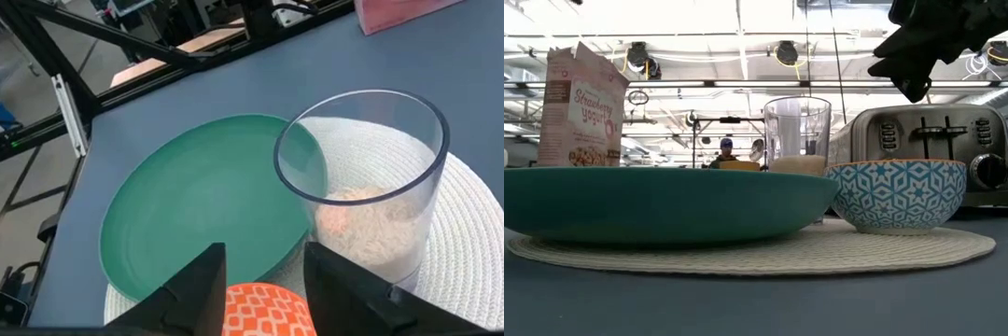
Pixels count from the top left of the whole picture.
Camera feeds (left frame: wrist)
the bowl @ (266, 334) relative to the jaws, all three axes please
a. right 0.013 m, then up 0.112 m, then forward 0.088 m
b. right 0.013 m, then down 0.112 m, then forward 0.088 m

b

